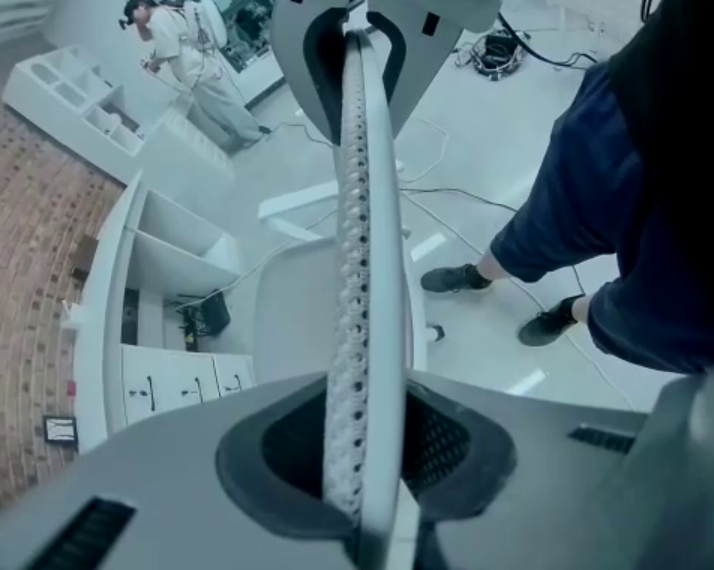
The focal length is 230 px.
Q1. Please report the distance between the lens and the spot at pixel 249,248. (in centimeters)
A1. 132.6cm.

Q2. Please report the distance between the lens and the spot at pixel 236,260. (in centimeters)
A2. 132.6cm.

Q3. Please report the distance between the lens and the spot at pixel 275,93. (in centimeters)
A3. 189.9cm.

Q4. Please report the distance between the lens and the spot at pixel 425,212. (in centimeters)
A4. 95.4cm.

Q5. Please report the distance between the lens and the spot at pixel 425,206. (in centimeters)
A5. 96.0cm.

